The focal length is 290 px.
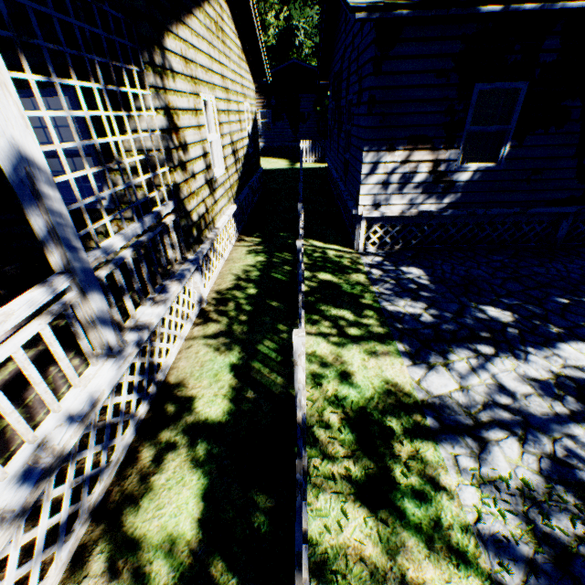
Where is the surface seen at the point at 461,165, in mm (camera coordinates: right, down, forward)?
(3811, -2861, 6609)

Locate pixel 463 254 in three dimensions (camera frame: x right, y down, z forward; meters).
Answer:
(4.33, -0.96, 7.39)

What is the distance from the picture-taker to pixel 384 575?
2342mm

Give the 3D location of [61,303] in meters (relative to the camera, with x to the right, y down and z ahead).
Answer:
(-1.93, 0.10, 2.45)

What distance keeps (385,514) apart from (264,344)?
8.91 feet

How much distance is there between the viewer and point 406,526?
261cm

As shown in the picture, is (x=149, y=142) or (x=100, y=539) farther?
(x=149, y=142)

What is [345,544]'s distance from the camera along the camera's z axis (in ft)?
8.26

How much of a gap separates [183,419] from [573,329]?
616 cm

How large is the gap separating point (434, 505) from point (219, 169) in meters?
7.32

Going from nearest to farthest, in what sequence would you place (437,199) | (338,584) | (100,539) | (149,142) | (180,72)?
(338,584)
(100,539)
(149,142)
(180,72)
(437,199)

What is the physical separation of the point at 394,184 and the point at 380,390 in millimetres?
4966

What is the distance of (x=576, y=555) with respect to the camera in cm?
240

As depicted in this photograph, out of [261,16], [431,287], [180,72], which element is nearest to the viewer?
[180,72]

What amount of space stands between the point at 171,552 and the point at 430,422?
9.59 feet

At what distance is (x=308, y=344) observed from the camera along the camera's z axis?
472 cm

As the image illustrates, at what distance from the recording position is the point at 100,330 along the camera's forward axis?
112 inches

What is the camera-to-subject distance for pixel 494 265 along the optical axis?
683 centimetres

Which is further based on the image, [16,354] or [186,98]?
[186,98]

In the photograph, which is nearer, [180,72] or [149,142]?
[149,142]

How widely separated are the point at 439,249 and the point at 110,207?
7.42 metres

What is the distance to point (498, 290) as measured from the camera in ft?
19.4

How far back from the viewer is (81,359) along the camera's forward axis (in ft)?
10.3
